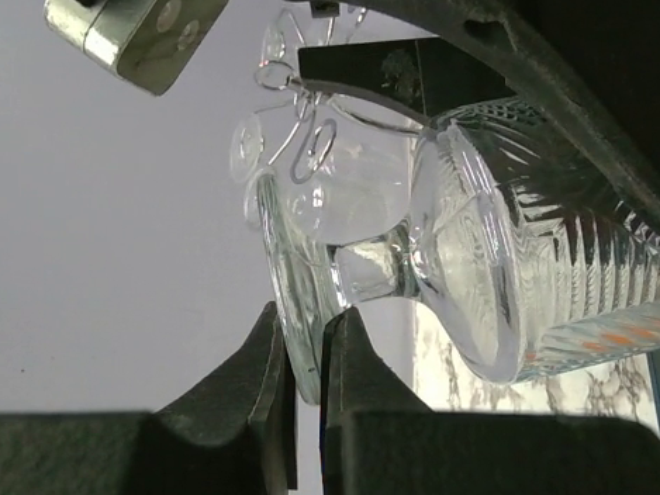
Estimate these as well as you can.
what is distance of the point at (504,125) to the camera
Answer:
11.6 centimeters
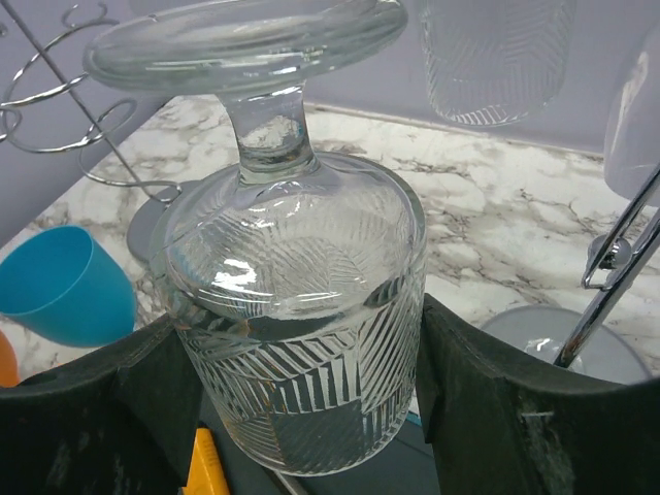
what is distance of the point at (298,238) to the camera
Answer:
7.9 centimeters
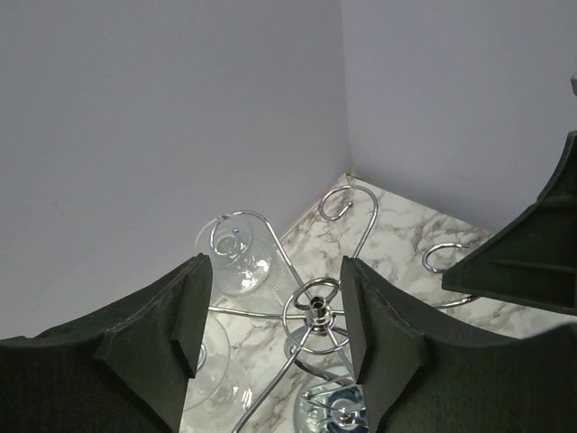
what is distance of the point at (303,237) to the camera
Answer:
73.9 centimeters
